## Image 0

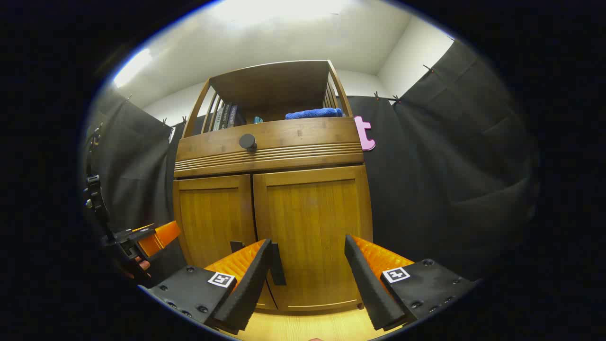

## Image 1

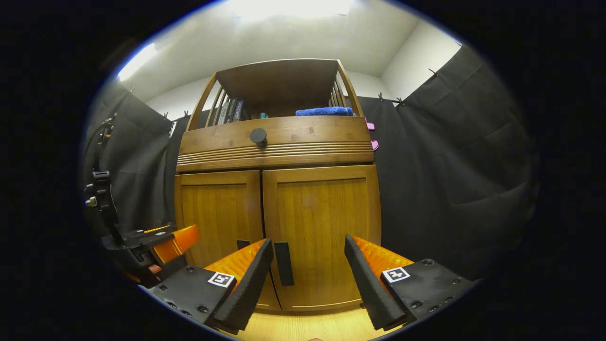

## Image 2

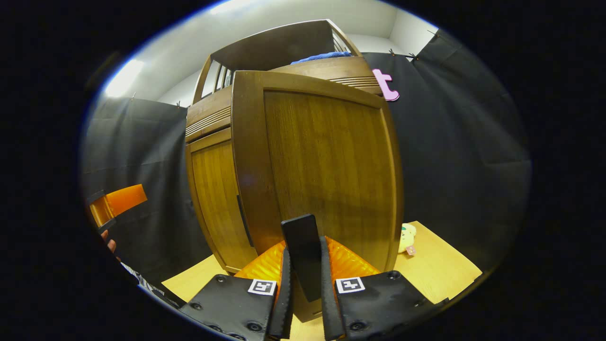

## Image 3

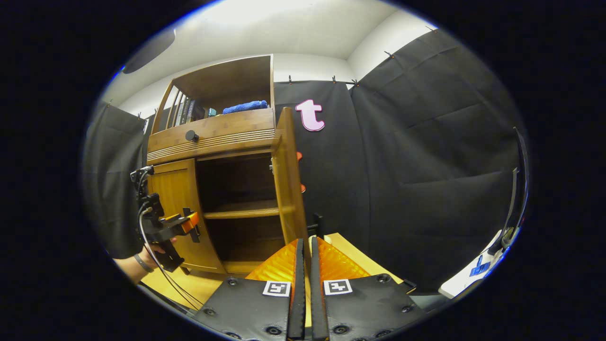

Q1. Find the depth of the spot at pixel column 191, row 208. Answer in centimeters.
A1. 42.0 cm

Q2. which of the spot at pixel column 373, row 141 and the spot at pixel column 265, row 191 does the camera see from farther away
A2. the spot at pixel column 373, row 141

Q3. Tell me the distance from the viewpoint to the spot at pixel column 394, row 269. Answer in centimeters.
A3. 76.0 cm

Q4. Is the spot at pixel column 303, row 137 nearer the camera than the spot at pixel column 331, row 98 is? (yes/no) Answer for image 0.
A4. yes

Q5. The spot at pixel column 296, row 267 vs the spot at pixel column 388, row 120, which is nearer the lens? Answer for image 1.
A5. the spot at pixel column 296, row 267

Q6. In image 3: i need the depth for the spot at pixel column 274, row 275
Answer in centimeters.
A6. 7.8 cm

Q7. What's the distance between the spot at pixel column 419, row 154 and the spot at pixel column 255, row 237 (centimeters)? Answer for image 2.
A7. 95.5 cm

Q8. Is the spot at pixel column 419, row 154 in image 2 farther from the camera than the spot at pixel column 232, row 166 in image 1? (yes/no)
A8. yes

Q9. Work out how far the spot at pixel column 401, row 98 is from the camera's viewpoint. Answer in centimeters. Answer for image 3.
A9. 72.2 cm

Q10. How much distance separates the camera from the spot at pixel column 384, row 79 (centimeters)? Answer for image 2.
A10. 69.4 cm

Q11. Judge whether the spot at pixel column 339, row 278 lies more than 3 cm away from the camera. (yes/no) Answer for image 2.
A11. yes

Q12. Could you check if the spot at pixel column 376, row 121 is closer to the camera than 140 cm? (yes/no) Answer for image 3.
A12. yes

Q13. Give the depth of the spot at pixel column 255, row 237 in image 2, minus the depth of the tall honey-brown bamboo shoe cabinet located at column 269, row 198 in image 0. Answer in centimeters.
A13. -21.6 cm

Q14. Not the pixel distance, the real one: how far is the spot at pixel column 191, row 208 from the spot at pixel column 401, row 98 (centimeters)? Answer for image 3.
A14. 128.9 cm

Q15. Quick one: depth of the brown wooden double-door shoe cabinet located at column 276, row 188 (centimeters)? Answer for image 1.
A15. 34.6 cm

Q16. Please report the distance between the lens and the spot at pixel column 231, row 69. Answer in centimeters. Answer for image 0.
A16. 158.1 cm

